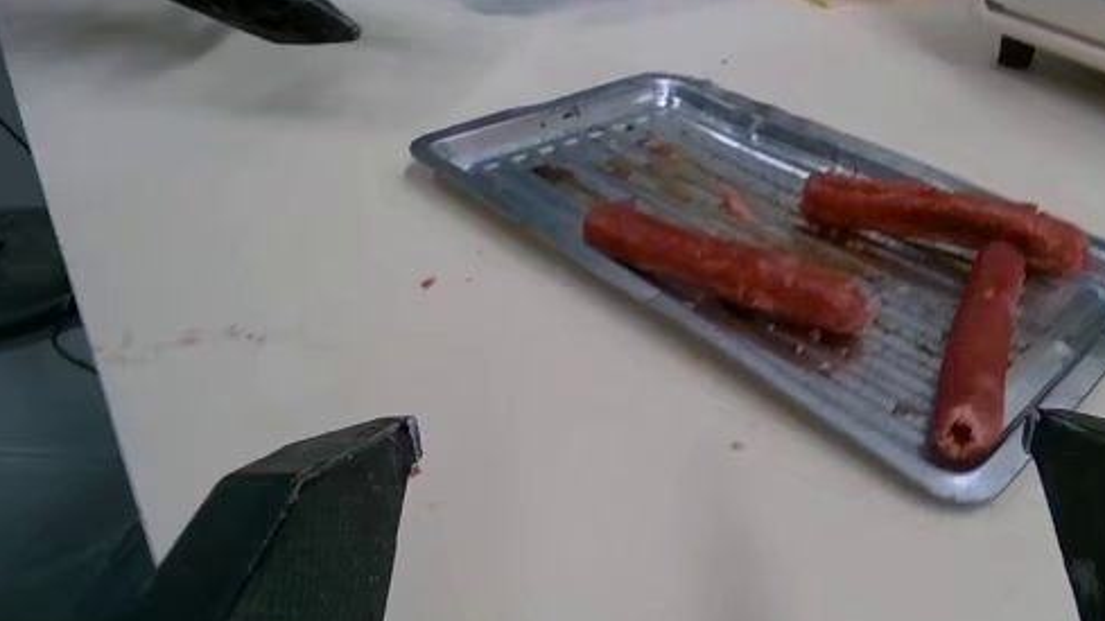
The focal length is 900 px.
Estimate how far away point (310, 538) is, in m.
0.075
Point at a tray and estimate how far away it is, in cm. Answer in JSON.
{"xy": [658, 141], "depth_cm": 37.1}
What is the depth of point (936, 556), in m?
0.209
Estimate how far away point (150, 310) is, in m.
0.246
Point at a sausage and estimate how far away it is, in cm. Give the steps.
Location: (778, 283)
Edge pixels: (586, 225), (875, 314)
Span in pixels = √((875 − 586)² + (314 − 225)²) = 302 px
Physical span ≈ 9.5 cm
Distance from the camera = focal length × physical span / span in pixels = 900 × 9.5 / 302 = 28.3 cm
